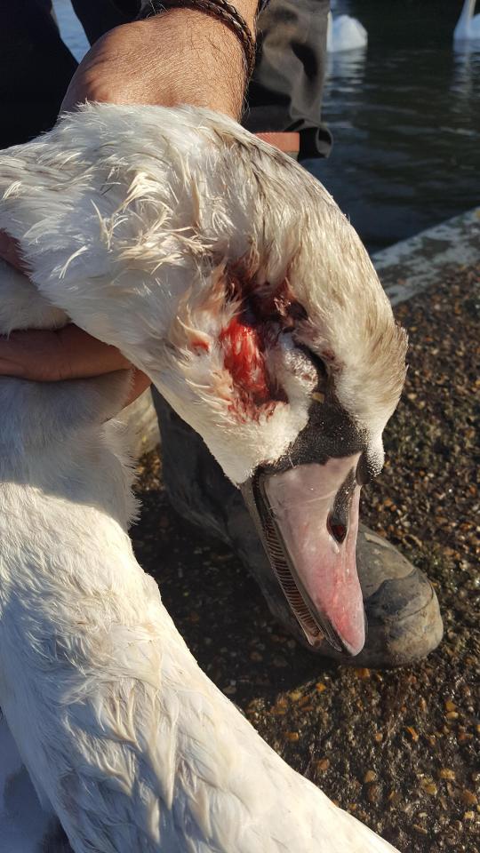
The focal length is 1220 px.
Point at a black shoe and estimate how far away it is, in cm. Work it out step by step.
Position in the image: (375, 555)
Edges: (162, 454), (434, 646)
Apparent size = √((434 - 162)² + (646 - 454)²) = 333 px
Actual size ≈ 25.0 cm
Distance from the camera = focal length · actual size / apparent size = 1220 · 25.0 / 333 = 91.6 cm
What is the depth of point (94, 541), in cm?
58.9
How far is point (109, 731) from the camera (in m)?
0.550
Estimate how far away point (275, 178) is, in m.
0.547
